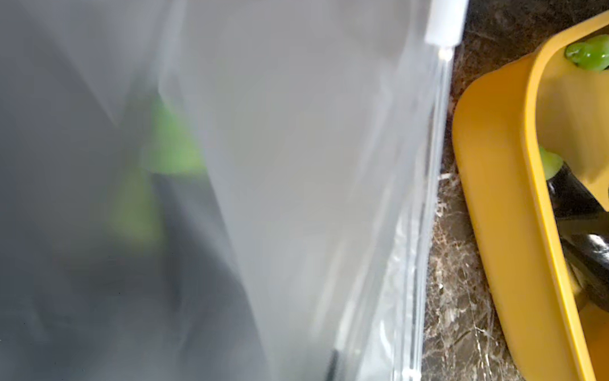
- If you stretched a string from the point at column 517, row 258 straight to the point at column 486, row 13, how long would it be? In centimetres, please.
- Roughly 17.4 centimetres
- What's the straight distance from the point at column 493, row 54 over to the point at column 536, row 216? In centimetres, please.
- Roughly 13.7 centimetres
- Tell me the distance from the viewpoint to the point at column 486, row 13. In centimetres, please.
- Roughly 28.3 centimetres
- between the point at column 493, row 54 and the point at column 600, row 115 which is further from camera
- The point at column 600, row 115
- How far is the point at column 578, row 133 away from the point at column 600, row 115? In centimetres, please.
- Roughly 4.2 centimetres
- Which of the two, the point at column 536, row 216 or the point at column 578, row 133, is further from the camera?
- The point at column 578, row 133
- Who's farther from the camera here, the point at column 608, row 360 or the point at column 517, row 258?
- The point at column 608, row 360
